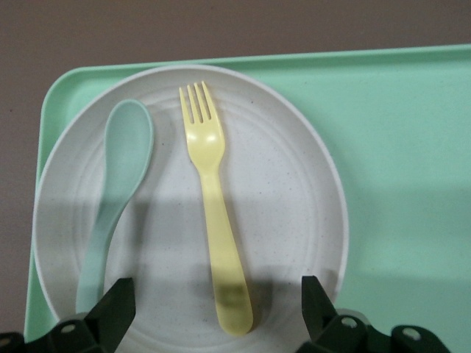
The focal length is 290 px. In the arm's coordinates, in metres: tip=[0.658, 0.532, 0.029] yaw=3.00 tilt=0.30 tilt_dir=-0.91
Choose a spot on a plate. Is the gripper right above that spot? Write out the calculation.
Plate: pixel (294, 199)
Going straight down, the gripper lands at: (222, 277)
Offset right in the image ≈ 0.044 m
Offset up in the image ≈ 0.046 m
Image right, in the arm's axes = (cos(yaw), sin(yaw)) = (cos(3.00), sin(3.00)) = (-0.990, 0.141)
Image up, in the arm's axes = (-sin(yaw), cos(yaw)) = (-0.141, -0.990)
Move = offset right · image right + offset up · image up = 0.044 · (-0.990, 0.141) + 0.046 · (-0.141, -0.990) = (-0.050, -0.039) m
Goal = tip + move = (0.658, 0.532) + (-0.050, -0.039) = (0.608, 0.493) m
Length of the move = √((-0.050)² + (-0.039)²) = 0.063 m
Lined up (within 0.02 m)? 0.063 ≥ 0.02, so no
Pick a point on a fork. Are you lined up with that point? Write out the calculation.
Fork: pixel (213, 212)
Going straight down, the gripper lands at: (222, 277)
Offset right in the image ≈ -0.006 m
Offset up in the image ≈ 0.039 m
Image right, in the arm's axes = (cos(yaw), sin(yaw)) = (cos(3.00), sin(3.00)) = (-0.990, 0.141)
Image up, in the arm's axes = (-sin(yaw), cos(yaw)) = (-0.141, -0.990)
Move = offset right · image right + offset up · image up = -0.006 · (-0.990, 0.141) + 0.039 · (-0.141, -0.990) = (0.000, -0.039) m
Goal = tip + move = (0.658, 0.532) + (0.000, -0.039) = (0.658, 0.493) m
Length of the move = √(0.000² + (-0.039)²) = 0.039 m
Lined up (within 0.02 m)? 0.039 ≥ 0.02, so no
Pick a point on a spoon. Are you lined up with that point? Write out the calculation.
Spoon: pixel (118, 184)
Going straight down, the gripper lands at: (222, 277)
Offset right in the image ≈ -0.063 m
Offset up in the image ≈ 0.058 m
Image right, in the arm's axes = (cos(yaw), sin(yaw)) = (cos(3.00), sin(3.00)) = (-0.990, 0.141)
Image up, in the arm's axes = (-sin(yaw), cos(yaw)) = (-0.141, -0.990)
Move = offset right · image right + offset up · image up = -0.063 · (-0.990, 0.141) + 0.058 · (-0.141, -0.990) = (0.054, -0.066) m
Goal = tip + move = (0.658, 0.532) + (0.054, -0.066) = (0.712, 0.466) m
Length of the move = √(0.054² + (-0.066)²) = 0.085 m
Lined up (within 0.02 m)? 0.085 ≥ 0.02, so no
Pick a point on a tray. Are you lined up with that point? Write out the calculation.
Tray: pixel (412, 147)
Going straight down, the gripper lands at: (222, 277)
Offset right in the image ≈ 0.118 m
Offset up in the image ≈ 0.077 m
Image right, in the arm's axes = (cos(yaw), sin(yaw)) = (cos(3.00), sin(3.00)) = (-0.990, 0.141)
Image up, in the arm's axes = (-sin(yaw), cos(yaw)) = (-0.141, -0.990)
Move = offset right · image right + offset up · image up = 0.118 · (-0.990, 0.141) + 0.077 · (-0.141, -0.990) = (-0.128, -0.060) m
Goal = tip + move = (0.658, 0.532) + (-0.128, -0.060) = (0.530, 0.472) m
Length of the move = √((-0.128)² + (-0.060)²) = 0.141 m
Lined up (within 0.02 m)? 0.141 ≥ 0.02, so no
